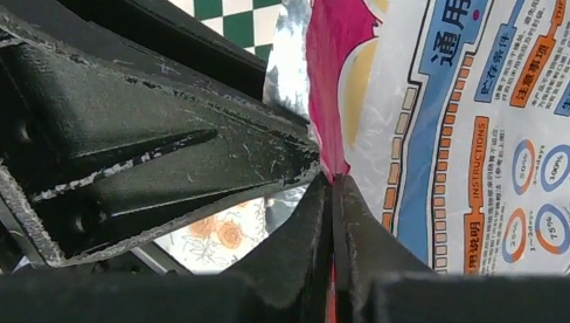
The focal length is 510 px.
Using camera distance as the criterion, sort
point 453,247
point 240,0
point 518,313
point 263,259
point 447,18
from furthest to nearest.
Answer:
point 240,0 > point 453,247 > point 447,18 > point 263,259 > point 518,313

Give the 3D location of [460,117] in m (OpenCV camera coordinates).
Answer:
(0.064, -0.016, 0.176)

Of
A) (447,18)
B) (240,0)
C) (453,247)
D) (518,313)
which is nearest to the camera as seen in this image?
(518,313)

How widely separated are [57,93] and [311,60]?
0.222ft

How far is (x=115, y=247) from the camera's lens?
0.151 m

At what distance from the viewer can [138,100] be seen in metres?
0.139

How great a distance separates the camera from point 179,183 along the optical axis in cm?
15.3

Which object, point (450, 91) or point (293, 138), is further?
point (450, 91)

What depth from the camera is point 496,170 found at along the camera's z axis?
20.0cm

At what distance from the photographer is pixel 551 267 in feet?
0.813

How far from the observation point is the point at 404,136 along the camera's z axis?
0.529ft

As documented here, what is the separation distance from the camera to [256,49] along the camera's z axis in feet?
1.627

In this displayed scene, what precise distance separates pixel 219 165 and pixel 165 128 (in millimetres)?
18

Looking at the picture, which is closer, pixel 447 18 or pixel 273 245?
pixel 273 245

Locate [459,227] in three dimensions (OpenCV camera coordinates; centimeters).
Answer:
(6.6, 2.5, 18.8)

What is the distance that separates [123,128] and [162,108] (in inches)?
0.51

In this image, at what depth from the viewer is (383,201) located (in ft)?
0.529

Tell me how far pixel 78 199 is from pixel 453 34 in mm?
126

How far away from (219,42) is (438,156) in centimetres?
8.4

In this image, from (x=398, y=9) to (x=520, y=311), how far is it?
0.127 meters

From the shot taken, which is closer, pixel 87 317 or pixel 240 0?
pixel 87 317

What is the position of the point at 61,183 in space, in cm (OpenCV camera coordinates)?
(-6.0, 0.5, 14.3)

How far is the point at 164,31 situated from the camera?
156 millimetres
